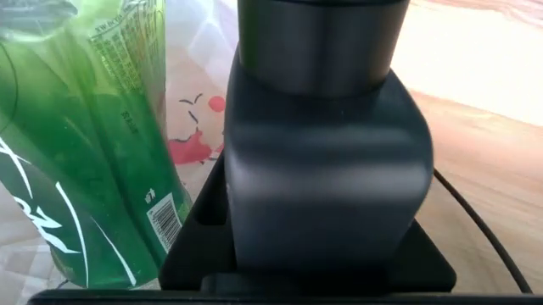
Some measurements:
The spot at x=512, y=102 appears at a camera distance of 0.337 meters.
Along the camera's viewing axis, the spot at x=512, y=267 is 0.199 meters out.
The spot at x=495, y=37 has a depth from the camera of 0.304 meters.
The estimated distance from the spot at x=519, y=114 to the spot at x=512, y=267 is 0.235 meters.
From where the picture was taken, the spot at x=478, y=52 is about 0.318 meters away.
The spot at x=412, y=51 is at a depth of 0.344 meters.
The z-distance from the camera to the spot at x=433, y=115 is 0.325 meters.
